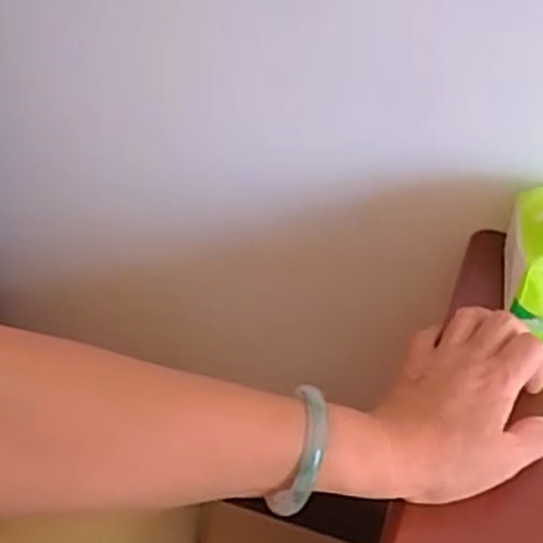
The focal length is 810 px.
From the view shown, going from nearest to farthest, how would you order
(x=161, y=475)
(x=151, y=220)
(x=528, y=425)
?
(x=161, y=475), (x=528, y=425), (x=151, y=220)

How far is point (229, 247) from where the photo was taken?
78.3 cm

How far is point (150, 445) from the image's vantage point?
0.389 metres

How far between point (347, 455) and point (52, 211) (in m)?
0.497

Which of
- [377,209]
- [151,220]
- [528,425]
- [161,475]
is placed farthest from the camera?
[151,220]

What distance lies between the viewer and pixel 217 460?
406mm

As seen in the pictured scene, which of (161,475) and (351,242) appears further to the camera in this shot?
(351,242)

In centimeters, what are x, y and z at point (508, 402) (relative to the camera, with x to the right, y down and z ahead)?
(13.3, 7.4, 44.4)

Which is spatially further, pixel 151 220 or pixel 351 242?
pixel 151 220

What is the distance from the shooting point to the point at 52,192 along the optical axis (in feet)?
2.642

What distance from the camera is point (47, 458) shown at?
1.204 ft

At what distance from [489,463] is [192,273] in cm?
44.2

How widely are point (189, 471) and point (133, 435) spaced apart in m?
0.036

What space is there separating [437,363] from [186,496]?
0.164 metres

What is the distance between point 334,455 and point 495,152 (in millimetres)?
280

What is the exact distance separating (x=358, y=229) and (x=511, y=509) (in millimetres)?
302

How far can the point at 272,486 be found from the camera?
16.30 inches

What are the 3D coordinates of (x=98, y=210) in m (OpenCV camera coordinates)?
(-0.164, -0.059, 0.801)

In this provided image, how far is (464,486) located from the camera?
1.414 feet

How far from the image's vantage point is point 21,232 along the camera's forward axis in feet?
2.753

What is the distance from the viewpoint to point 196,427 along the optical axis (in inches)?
15.78

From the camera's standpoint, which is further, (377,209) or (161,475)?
(377,209)

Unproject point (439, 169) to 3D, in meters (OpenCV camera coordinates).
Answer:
(0.131, -0.080, 0.617)
